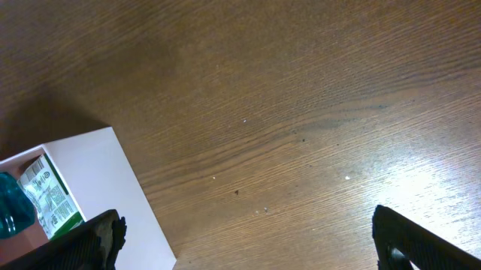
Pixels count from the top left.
Q: lateral offset of the box at (91, 164) from the end effector's fingertips. (in m) Use a full sentence.
The side offset from the fingertips to the box at (91, 164) works out to 0.142 meters left.

Measure the gap from the fingertips to the small Listerine bottle at (17, 212). (in m) Use a full sentence.
Measured at the fingertips, my distance to the small Listerine bottle at (17, 212) is 0.343 meters.

How far ahead, along the approach direction, is the box at (91, 164) from the gripper fingers in m? Use a full sentence.
The approach-axis offset between the TCP and the box at (91, 164) is 0.127 meters.

